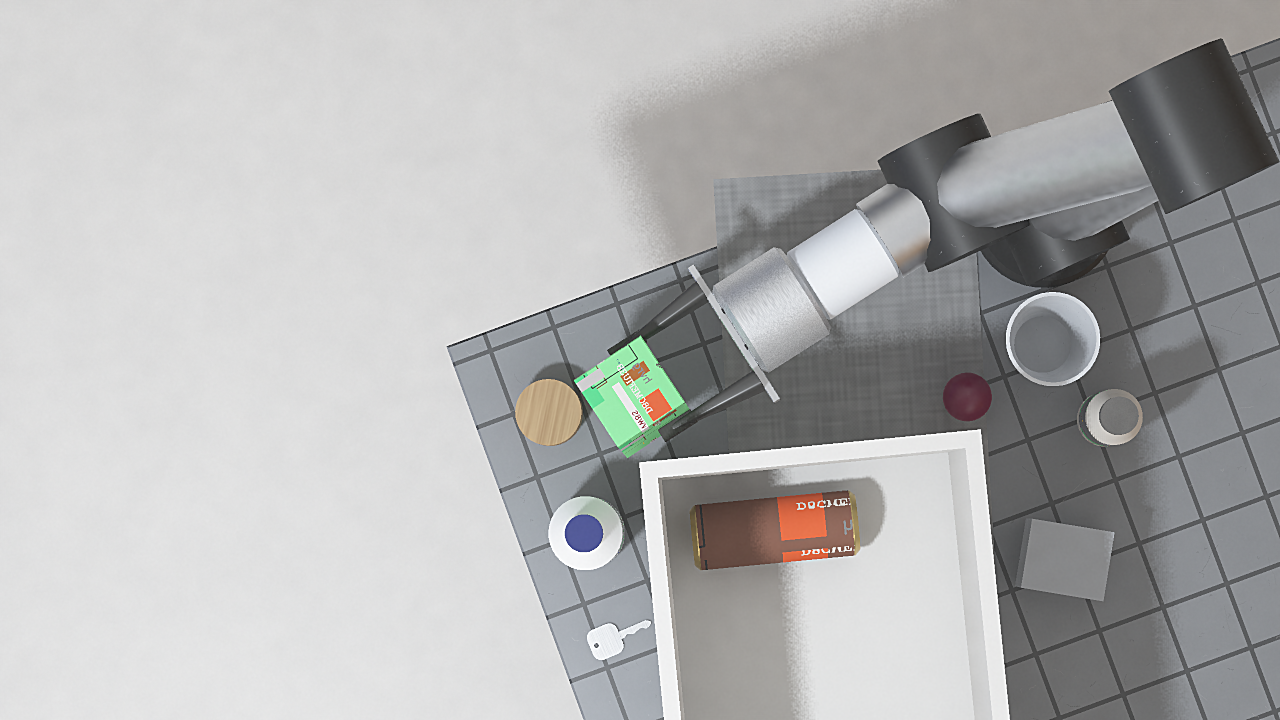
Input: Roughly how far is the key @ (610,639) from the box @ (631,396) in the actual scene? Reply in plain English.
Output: Straight line: 0.24 m.
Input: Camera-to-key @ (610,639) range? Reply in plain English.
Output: It's about 3.10 m away.
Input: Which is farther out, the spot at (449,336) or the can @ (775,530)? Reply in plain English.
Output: Probably the spot at (449,336).
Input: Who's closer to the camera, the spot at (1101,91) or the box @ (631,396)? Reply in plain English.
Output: The box @ (631,396), it seems.
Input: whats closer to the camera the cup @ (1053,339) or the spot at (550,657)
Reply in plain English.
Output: The closer one is the cup @ (1053,339).
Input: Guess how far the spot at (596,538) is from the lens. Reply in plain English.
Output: About 2.97 m.
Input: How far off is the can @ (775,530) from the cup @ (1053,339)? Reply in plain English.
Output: ~0.28 m
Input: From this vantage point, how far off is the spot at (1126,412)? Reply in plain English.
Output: Maybe 2.98 m.
